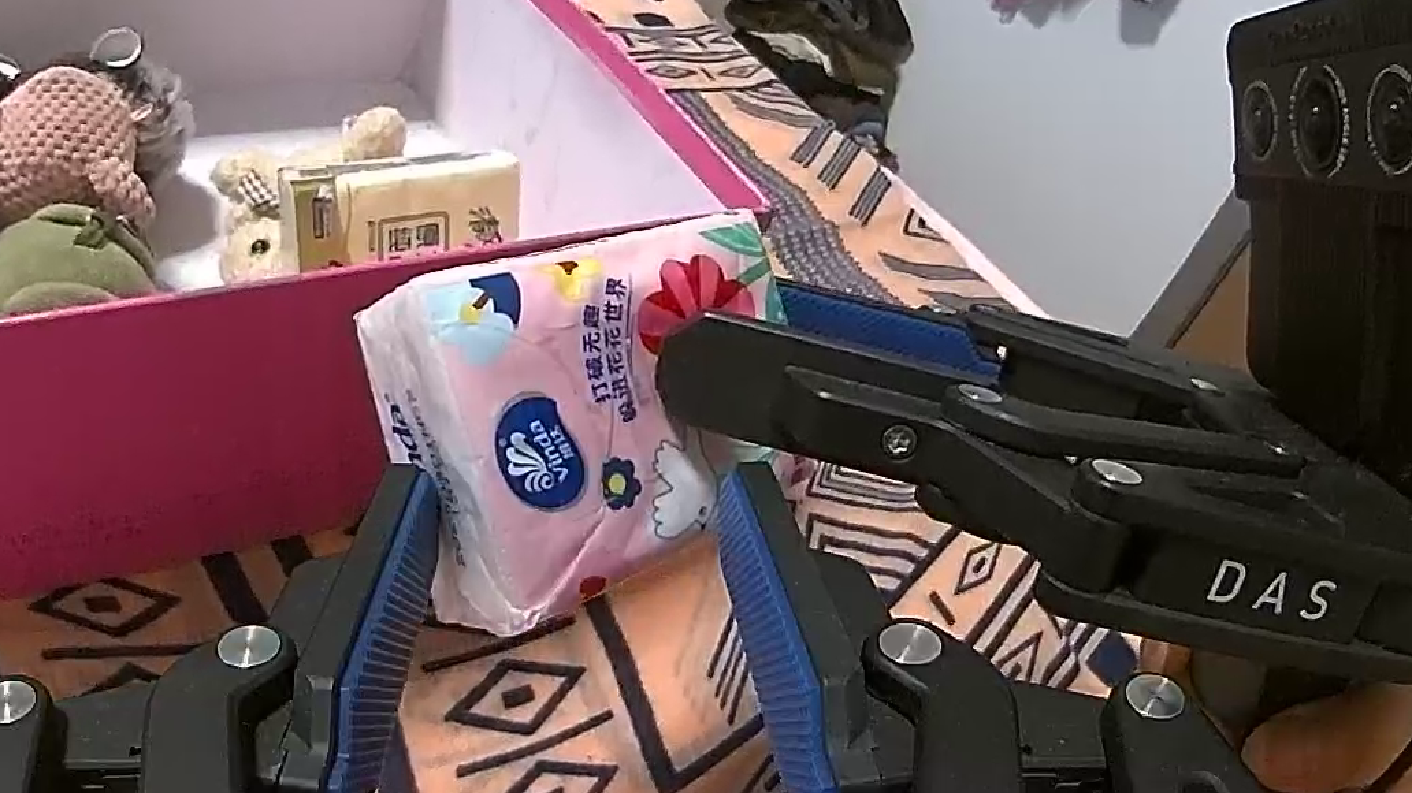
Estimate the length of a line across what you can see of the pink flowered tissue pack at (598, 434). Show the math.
Physical size: about 4.9 cm
Edges: (551, 252), (634, 571)
Size in the image = sqrt((634 - 551)^2 + (571 - 252)^2) = 330 px
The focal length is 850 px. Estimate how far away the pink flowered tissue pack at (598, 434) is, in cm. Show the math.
Depth = focal length * physical size / size in the image = 850 * 4.9 / 330 = 12.6 cm
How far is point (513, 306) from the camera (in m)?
0.116
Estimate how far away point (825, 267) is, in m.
0.419
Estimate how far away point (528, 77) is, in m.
0.333
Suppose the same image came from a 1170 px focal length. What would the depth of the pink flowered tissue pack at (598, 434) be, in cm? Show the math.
Depth = focal length * physical size / size in the image = 1170 * 4.9 / 330 = 17.4 cm
